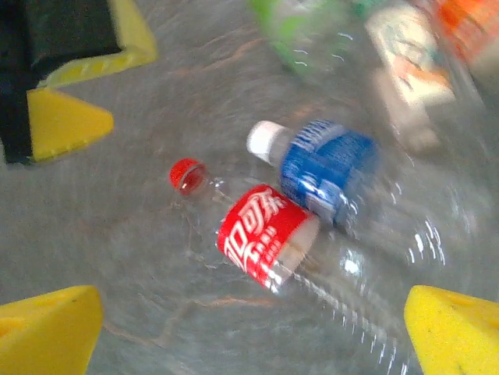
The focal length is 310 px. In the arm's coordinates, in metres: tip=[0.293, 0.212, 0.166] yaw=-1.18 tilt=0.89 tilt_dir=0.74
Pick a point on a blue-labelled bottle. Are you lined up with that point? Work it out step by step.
Blue-labelled bottle: pixel (418, 211)
Going straight down, the gripper lands at: (333, 300)
Error right in the picture ≈ 0.067 m
Error up in the picture ≈ 0.060 m
Picture right, in the arm's axes = (cos(yaw), sin(yaw)) = (cos(-1.18), sin(-1.18)) = (0.381, -0.925)
Picture up, in the arm's axes = (-sin(yaw), cos(yaw)) = (0.925, 0.381)
Move = error right × picture right + error up × picture up = 0.067 × (0.381, -0.925) + 0.060 × (0.925, 0.381) = (0.081, -0.039) m
New position = tip + move = (0.293, 0.212) + (0.081, -0.039) = (0.374, 0.173) m
Distance to move = √(0.081² + (-0.039)²) = 0.090 m
Lined up (within 0.02 m)? 0.090 ≥ 0.02, so no
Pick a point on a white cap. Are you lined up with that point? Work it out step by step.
White cap: pixel (263, 132)
Going straight down, the gripper lands at: (333, 300)
Error right in the picture ≈ -0.033 m
Error up in the picture ≈ 0.121 m
Picture right, in the arm's axes = (cos(yaw), sin(yaw)) = (cos(-1.18), sin(-1.18)) = (0.381, -0.925)
Picture up, in the arm's axes = (-sin(yaw), cos(yaw)) = (0.925, 0.381)
Move = error right × picture right + error up × picture up = -0.033 × (0.381, -0.925) + 0.121 × (0.925, 0.381) = (0.099, 0.077) m
New position = tip + move = (0.293, 0.212) + (0.099, 0.077) = (0.392, 0.289) m
Distance to move = √(0.099² + 0.077²) = 0.125 m
Lined up (within 0.02 m)? 0.125 ≥ 0.02, so no
